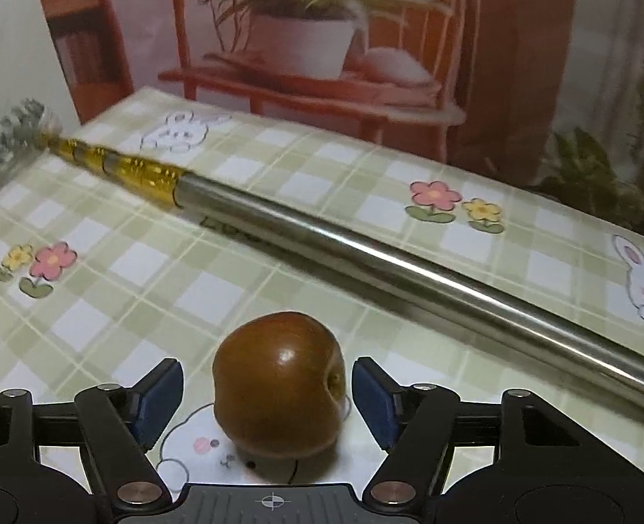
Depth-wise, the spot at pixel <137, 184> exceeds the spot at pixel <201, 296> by 6.7 cm.
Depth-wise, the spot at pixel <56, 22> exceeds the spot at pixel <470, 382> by 36.5 cm.
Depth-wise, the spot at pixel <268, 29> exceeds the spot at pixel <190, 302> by 25.1 cm.
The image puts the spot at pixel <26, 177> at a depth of 37.3 cm.
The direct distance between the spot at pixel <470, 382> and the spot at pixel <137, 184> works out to 29.2 cm.
